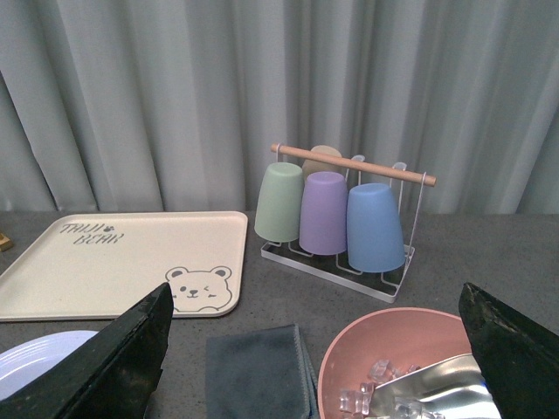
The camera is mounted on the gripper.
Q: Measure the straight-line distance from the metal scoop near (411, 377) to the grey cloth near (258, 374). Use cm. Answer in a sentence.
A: As the crow flies, the metal scoop near (411, 377) to the grey cloth near (258, 374) is 16.8 cm.
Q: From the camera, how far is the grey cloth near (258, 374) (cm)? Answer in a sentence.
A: From the lens, the grey cloth near (258, 374) is about 39.7 cm away.
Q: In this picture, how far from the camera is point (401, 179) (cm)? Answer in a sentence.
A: Point (401, 179) has a depth from the camera of 47.5 cm.
